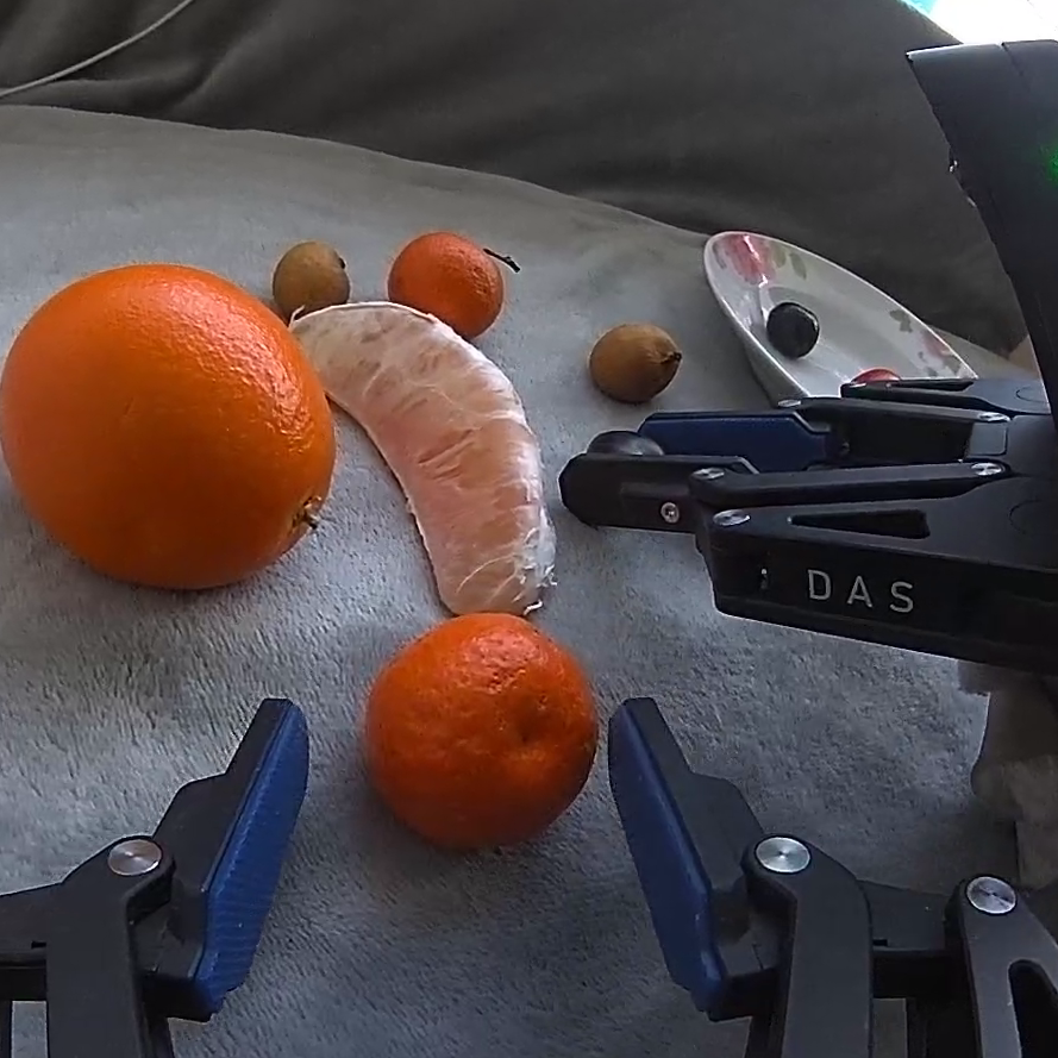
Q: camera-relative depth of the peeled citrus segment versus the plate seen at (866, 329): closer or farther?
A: Closer
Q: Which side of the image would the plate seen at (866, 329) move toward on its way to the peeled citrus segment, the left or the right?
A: Left
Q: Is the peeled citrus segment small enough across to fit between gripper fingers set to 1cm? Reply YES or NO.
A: NO
